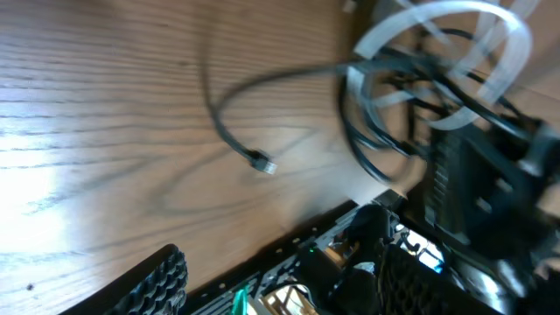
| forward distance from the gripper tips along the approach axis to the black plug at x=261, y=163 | 177mm |
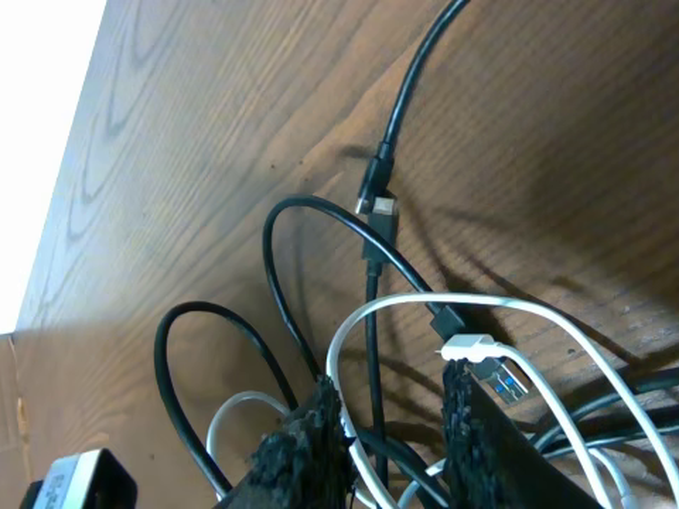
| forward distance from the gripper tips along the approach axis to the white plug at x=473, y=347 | 60mm |
